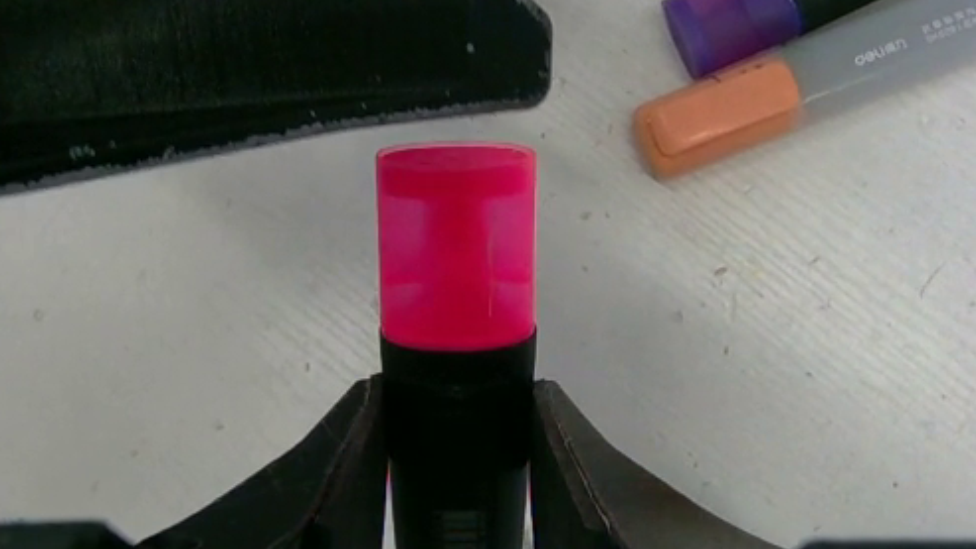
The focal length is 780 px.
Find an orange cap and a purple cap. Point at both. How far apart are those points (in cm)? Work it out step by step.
Orange cap: at (747, 106), depth ≈ 21.9 cm
Purple cap: at (737, 12), depth ≈ 22.2 cm
Gap in the image plane ≈ 2.7 cm
Depth gap = 22.2 - 21.9 = 0.3 cm
Straight-line distance = √(gap in the image plane² + depth gap²) = √(2.7² + 0.3²) = 2.7 cm
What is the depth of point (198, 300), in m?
0.277
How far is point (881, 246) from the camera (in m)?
0.226
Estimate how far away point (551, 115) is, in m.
0.249
